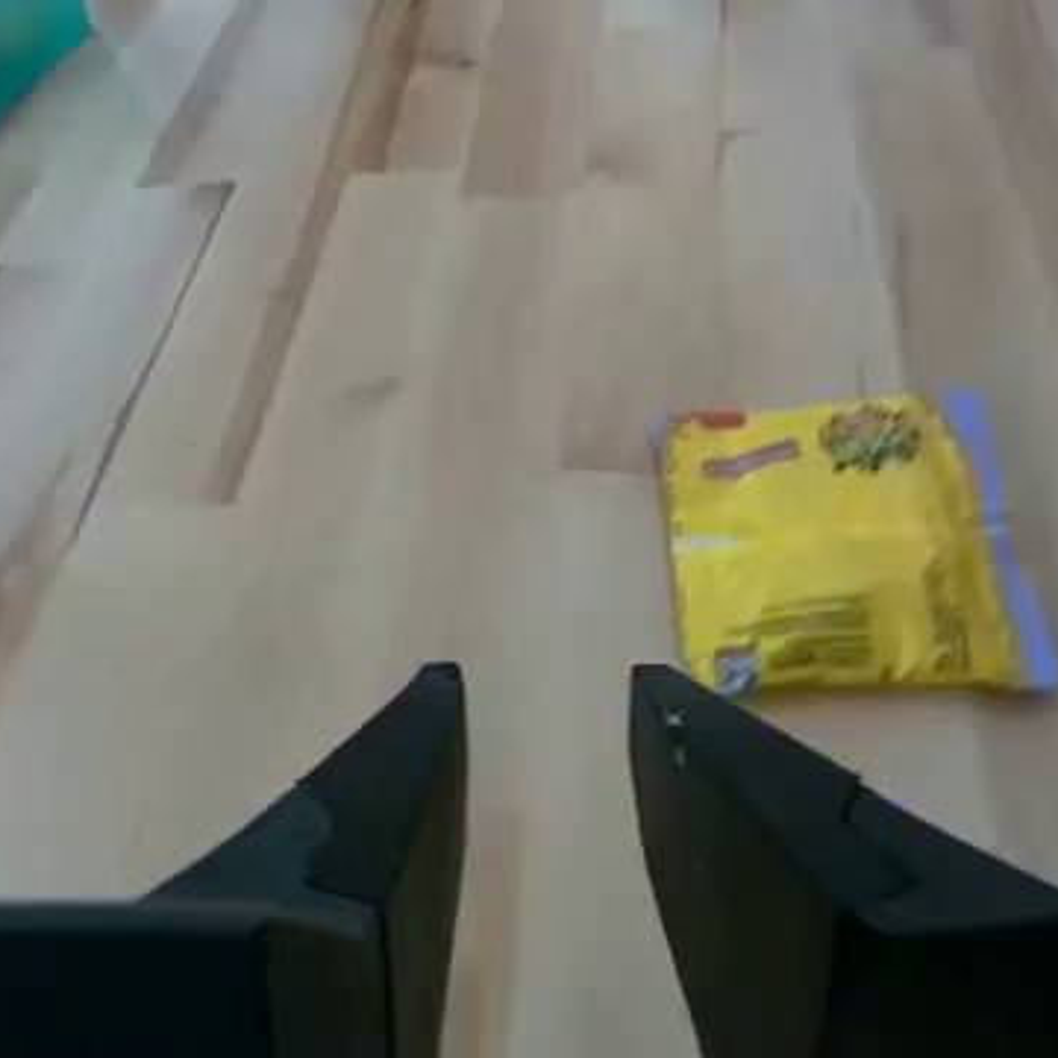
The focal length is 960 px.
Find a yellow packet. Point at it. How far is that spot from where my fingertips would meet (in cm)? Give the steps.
Where the fingertips would meet: at (552, 704), depth ≈ 11.0 cm
Yellow packet: at (844, 556), depth ≈ 20.4 cm
Forward = object depth − fingertip depth = 20.4 − 11.0 = 9.4 cm
Right of the fingertips ≈ 7.2 cm
Down from the fingertips ≈ -1.5 cm
Straight-line distance = √(forward² + right² + down²) = √(9.4² + 7.2² + (-1.5)²) = 11.9 cm
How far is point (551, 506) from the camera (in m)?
0.243
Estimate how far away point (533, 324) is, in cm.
28.4
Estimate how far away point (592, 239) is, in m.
0.304
